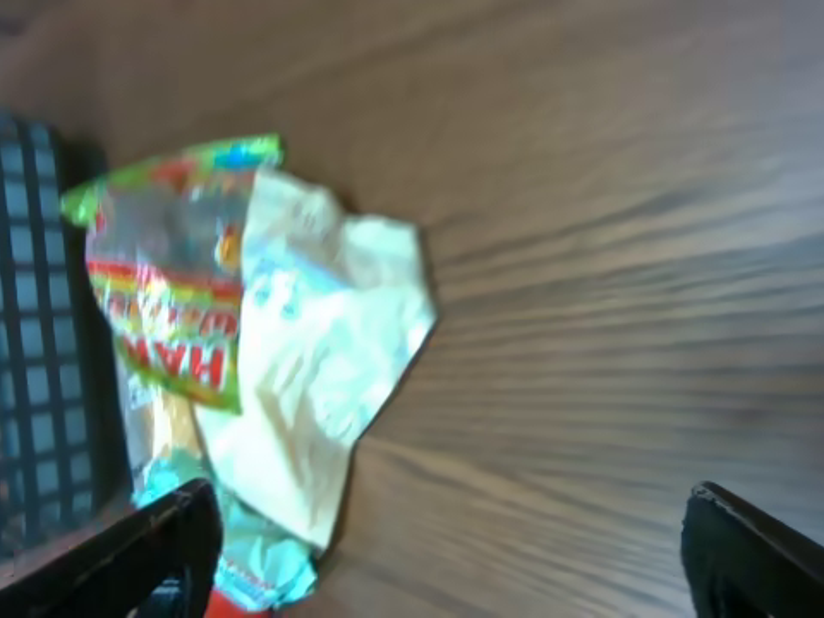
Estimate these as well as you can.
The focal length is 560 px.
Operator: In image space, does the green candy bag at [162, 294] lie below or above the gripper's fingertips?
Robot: above
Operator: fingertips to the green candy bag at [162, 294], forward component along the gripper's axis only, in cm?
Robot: 19.2 centimeters
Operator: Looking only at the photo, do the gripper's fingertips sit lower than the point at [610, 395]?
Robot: yes
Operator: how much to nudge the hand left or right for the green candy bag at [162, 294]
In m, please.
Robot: left 0.150 meters
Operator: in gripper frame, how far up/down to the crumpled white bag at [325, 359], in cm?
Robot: down 6.7 centimeters
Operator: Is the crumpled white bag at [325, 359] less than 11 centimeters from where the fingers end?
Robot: no
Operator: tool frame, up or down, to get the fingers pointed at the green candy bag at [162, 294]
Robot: down
